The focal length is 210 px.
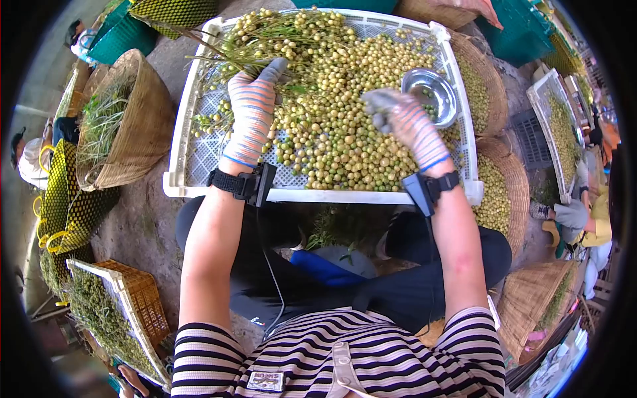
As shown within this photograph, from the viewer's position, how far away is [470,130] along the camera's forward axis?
0.421m

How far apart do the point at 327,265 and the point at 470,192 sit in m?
0.437

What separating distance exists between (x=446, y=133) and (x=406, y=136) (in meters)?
0.270

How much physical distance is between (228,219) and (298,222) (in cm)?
44.5

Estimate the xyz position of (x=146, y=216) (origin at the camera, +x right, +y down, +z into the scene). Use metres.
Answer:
(-0.846, 0.107, 0.764)

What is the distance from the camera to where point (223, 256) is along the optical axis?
0.800 ft

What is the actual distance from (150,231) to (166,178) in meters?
0.588

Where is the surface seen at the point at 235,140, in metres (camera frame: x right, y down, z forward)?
(-0.099, -0.068, 0.234)

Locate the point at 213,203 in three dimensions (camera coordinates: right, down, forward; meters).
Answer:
(-0.125, 0.011, 0.231)

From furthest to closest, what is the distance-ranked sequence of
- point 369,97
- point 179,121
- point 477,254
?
point 179,121 → point 369,97 → point 477,254

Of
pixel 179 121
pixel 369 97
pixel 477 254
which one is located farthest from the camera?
pixel 179 121

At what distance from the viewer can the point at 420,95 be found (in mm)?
421

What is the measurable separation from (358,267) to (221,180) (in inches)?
18.35

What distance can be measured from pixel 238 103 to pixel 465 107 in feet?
1.875

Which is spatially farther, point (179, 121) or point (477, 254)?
point (179, 121)

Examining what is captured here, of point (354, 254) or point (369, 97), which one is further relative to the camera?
point (354, 254)

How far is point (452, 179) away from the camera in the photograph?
26.4 centimetres

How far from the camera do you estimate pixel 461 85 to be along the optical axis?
42.8cm

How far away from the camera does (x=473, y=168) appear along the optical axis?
1.380 feet

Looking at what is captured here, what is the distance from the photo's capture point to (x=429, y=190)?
0.269m

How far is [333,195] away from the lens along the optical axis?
42.0cm

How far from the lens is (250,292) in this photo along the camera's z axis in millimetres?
327
